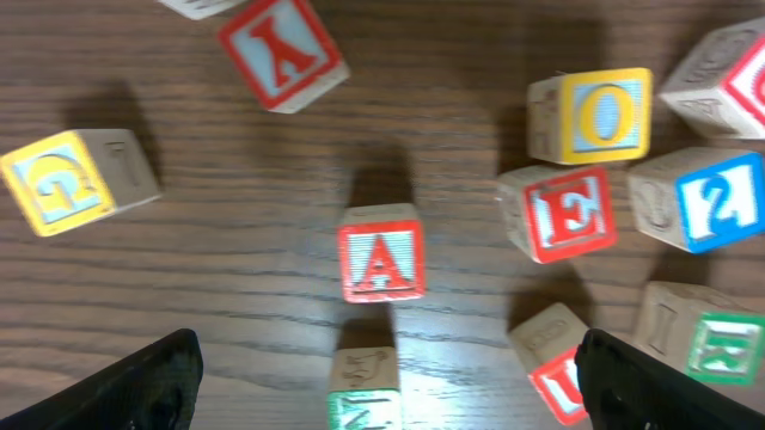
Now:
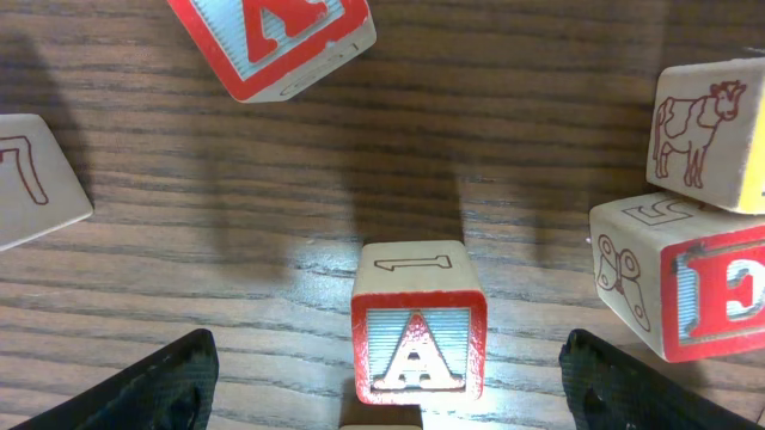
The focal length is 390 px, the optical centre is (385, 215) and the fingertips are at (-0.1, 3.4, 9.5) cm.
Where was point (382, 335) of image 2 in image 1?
[358, 254]
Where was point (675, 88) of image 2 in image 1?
[533, 96]
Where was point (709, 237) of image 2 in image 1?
[549, 179]
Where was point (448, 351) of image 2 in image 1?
[401, 263]
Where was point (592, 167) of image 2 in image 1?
[494, 149]
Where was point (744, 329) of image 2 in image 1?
[581, 237]
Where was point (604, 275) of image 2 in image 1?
[507, 221]
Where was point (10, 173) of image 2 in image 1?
[120, 164]
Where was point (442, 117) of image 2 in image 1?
[394, 121]
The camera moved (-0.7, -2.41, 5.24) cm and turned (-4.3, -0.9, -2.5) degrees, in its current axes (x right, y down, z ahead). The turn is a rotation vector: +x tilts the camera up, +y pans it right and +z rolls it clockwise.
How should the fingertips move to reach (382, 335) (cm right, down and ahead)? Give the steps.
In image 1: (358, 254)
Lens distortion: small
With the camera's turn undone = (358, 254) rotated by (4.3, 0.9, 2.5) degrees = (363, 224)
Parallax in y = 224 - 335 = -111 px
Pixels from centre = 224 - 215 = 9 px
Depth = (focal length * move down - pixels from centre * move ahead) / parallax = (390 * (-2.41) - 9 * 5.24) / (-111) = (-939.9 - 47.16) / (-111) = -987.06 / (-111) = 8.9 cm
Right of the camera = (x - centre x) * depth / focal length = (382 - 385) * 8.9 / 390 = -0.1 cm
Down from the camera = (y - centre y) * depth / focal length = (335 - 215) * 8.9 / 390 = 2.7 cm
From the fingertips = (right, down, depth) - fingertips = (-0.1, 2.7, 8.9) - (-0.1, 3.4, 9.5) = (0.0, -0.7, -0.6) cm
Between the fingers? yes
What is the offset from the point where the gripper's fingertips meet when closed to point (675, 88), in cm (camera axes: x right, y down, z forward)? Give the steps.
In image 1: (533, 96)
Lens distortion: small
With the camera's turn undone = (533, 96) rotated by (4.3, 0.9, 2.5) degrees = (550, 69)
Parallax in x = 550 - 675 = -125 px
Pixels from centre = 550 - 385 = 165 px
Depth = (focal length * move right - pixels from centre * move ahead) / parallax = (390 * (-0.7) - 165 * 5.24) / (-125) = (-273 - 864.6) / (-125) = -1137.6 / (-125) = 9.1 cm
Right of the camera = (x - centre x) * depth / focal length = (675 - 385) * 9.1 / 390 = 6.8 cm
Down from the camera = (y - centre y) * depth / focal length = (88 - 215) * 9.1 / 390 = -3.0 cm
From the fingertips = (right, down, depth) - fingertips = (6.8, -3.0, 9.1) - (-0.1, 3.4, 9.5) = (6.9, -6.4, -0.4) cm
Between the fingers? no
